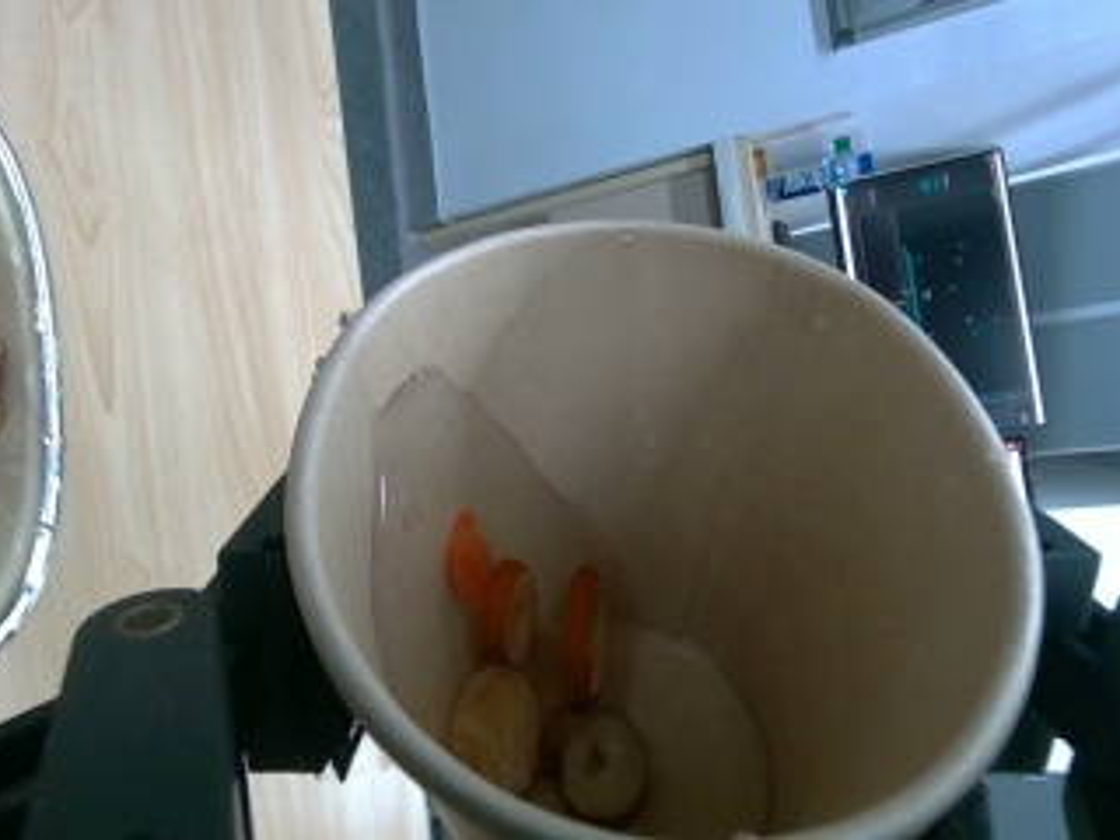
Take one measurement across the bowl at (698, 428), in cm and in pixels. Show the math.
Real size ≈ 6.9 cm
Edge pixels: (288, 530), (1030, 530)
Size in the image = 1030 - 288 = 742 px
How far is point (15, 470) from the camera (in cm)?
16.6
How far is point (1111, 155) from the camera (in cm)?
172.4
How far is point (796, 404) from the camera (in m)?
0.102
